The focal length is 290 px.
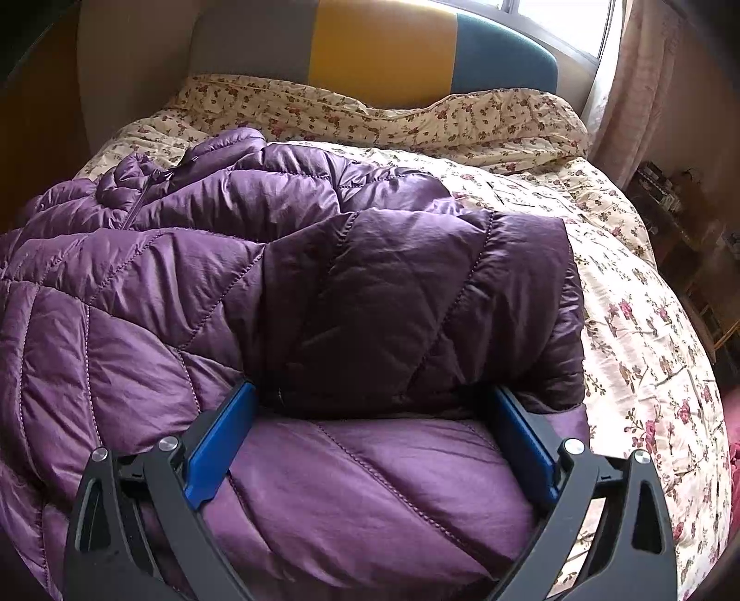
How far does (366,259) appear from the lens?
0.321 ft

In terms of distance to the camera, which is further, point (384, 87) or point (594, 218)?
point (384, 87)

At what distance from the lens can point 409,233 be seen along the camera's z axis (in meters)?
0.102

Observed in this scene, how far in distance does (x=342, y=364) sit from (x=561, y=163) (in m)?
0.853

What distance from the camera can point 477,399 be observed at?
3.88 inches

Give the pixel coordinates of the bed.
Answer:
[648,333]

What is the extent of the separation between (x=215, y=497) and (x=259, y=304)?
72mm

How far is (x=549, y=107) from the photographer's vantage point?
1.768 feet

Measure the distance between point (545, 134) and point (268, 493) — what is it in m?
0.913

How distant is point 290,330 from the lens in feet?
0.333

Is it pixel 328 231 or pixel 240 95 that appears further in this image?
pixel 240 95

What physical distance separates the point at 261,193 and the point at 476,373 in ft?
0.462

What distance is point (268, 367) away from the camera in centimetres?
10.3

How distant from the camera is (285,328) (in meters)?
0.102

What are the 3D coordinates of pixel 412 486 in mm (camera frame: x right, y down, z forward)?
(13, 50, 70)

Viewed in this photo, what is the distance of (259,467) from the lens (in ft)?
0.245

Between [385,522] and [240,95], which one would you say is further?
[240,95]

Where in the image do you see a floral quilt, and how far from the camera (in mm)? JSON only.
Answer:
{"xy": [416, 115], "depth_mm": 545}

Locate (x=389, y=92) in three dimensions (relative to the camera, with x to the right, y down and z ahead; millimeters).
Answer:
(55, -547, 558)
